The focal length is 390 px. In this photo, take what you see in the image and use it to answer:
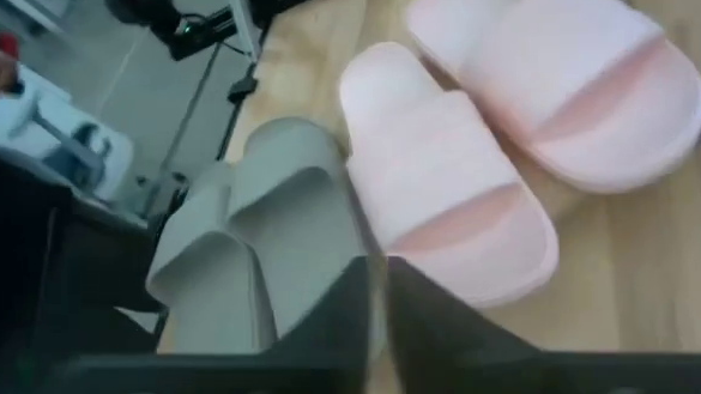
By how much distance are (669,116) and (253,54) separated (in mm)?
584

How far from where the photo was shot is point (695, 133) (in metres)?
0.200

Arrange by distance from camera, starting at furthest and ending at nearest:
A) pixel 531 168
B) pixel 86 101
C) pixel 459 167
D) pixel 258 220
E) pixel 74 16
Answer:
pixel 74 16 > pixel 86 101 > pixel 258 220 > pixel 531 168 > pixel 459 167

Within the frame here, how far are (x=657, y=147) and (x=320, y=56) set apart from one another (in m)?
0.434

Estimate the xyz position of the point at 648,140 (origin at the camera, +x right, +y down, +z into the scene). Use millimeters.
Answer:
(161, -30, 210)

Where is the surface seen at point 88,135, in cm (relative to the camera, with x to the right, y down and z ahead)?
(-139.7, -32.5, 203.8)

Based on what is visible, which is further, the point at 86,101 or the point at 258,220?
the point at 86,101

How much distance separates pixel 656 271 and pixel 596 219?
47mm

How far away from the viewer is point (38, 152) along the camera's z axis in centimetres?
172.3

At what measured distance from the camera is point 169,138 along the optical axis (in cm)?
264.2

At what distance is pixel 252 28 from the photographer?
25.79 inches

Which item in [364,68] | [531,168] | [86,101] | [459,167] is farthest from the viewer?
[86,101]

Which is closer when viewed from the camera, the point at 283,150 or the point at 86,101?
the point at 283,150

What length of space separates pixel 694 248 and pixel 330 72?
41.7 centimetres

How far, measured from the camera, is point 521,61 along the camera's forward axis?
235 millimetres

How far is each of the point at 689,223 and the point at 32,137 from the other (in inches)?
86.16

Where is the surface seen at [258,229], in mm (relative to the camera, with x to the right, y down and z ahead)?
(-76, 27, 320)

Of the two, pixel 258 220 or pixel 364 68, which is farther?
pixel 364 68

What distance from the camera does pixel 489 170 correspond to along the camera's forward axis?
0.223m

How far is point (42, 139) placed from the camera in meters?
1.713

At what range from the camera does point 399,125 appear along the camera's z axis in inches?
10.01

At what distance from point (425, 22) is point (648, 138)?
19.6 cm

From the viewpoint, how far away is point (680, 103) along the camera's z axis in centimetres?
21.0
